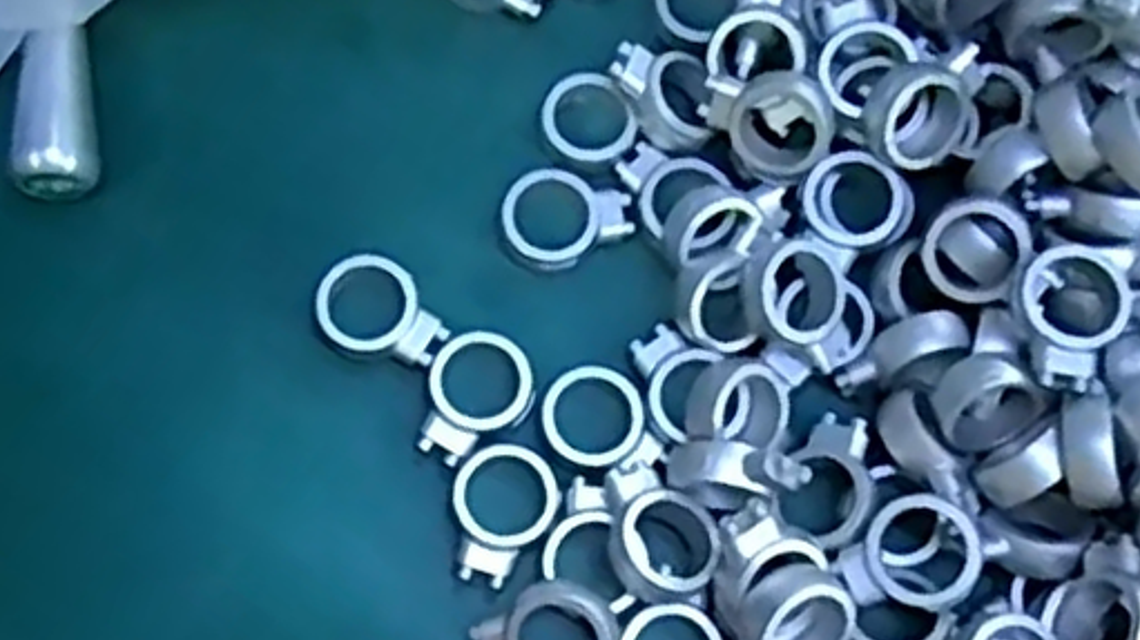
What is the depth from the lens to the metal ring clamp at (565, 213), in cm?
33.7
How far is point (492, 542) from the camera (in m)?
0.313
